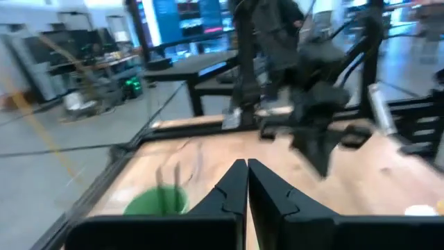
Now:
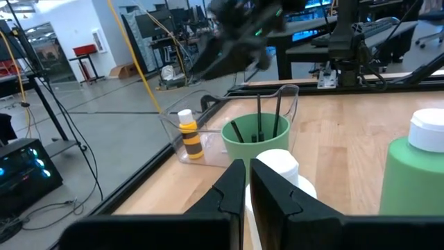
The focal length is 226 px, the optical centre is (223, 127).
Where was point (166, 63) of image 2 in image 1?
[71, 90]
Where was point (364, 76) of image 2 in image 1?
[259, 114]
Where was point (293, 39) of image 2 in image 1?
[200, 75]
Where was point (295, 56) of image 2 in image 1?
[204, 91]
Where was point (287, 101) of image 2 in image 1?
[198, 144]
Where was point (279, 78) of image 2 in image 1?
[191, 113]
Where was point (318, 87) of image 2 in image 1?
[222, 127]
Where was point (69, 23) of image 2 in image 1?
out of view
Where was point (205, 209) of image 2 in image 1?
on the gripper
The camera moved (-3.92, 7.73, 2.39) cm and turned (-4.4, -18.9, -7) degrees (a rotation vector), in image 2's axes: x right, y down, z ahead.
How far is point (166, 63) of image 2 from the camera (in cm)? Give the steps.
Match in image 1: (71, 90)
Lens distortion: small
Without the rotation = (71, 90) rotated by (4.4, 18.9, 7) degrees = (166, 66)
Shift in y = 66 - 63 = 3 px, too small to triangulate
Depth by eye ~ 498.0 cm
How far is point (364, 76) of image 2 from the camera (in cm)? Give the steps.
Match in image 1: (259, 114)
Lens distortion: small
Without the rotation = (259, 114) rotated by (4.4, 18.9, 7) degrees = (346, 104)
Shift in y = 104 - 76 = 28 px
Pixels from centre = 104 - 127 = -23 px
Depth = (focal length * move down - pixels from centre * move ahead) / shift = (226 * 7.73 - (-23) * 2.39) / 28 = (1746.98 - (-54.97)) / 28 = 1801.95 / 28 = 64.4 cm
